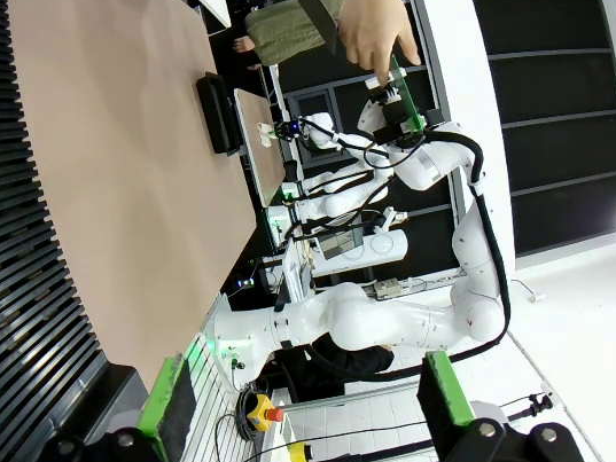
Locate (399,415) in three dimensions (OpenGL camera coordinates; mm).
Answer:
(785, -1569, -3247)

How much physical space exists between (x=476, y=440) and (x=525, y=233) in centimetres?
561.4

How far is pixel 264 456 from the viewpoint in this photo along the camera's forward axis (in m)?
1.06

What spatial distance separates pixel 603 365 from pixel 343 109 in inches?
152.80

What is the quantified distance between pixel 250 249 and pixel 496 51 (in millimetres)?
4086

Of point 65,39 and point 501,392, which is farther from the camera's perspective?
point 501,392

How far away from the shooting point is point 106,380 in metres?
0.28

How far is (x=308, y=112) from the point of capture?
4.76 m

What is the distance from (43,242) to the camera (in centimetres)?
25.9

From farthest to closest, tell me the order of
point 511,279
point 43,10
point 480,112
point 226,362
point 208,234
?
point 511,279
point 480,112
point 226,362
point 208,234
point 43,10

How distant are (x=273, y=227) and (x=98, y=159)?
5.390 ft

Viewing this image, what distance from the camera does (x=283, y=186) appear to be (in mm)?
2736

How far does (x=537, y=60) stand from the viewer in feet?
14.14

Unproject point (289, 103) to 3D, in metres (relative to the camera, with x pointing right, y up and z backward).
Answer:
(-0.214, 1.489, -4.706)

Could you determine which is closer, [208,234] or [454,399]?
[454,399]

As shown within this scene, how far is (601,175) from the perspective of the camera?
4.71m

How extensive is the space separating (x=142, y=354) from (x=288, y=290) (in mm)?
1757

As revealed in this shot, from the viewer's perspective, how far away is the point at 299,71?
15.137ft

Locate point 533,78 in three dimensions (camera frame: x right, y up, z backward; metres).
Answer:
(2.782, 1.910, -4.381)

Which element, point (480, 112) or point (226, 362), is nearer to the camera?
point (226, 362)

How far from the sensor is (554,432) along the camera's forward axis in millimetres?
91

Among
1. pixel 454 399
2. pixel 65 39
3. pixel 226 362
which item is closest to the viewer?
pixel 454 399

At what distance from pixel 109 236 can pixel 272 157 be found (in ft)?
7.43
